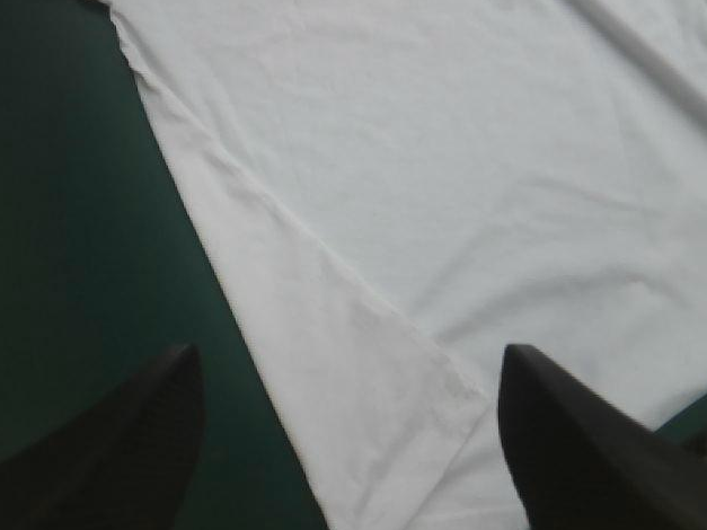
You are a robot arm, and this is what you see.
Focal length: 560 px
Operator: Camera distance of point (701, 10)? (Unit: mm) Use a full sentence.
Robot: Seen from the camera, point (701, 10) lies at a depth of 460 mm.
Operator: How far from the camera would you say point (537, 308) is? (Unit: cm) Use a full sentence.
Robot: In this image, the depth of point (537, 308) is roughly 37.9 cm.
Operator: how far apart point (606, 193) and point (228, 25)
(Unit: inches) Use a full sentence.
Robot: The real-world distance between point (606, 193) and point (228, 25) is approximately 12.0 in.
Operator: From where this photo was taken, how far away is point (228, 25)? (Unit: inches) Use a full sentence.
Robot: Along the camera's viewing axis, point (228, 25) is 16.3 in out.
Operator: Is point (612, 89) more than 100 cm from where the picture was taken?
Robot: No
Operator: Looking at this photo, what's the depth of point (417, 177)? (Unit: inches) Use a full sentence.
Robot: Measured from the camera, point (417, 177) is 15.6 in away.
